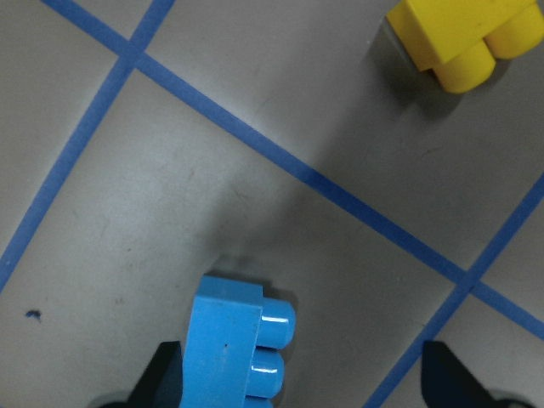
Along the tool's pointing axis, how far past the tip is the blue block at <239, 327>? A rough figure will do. 0.05 meters
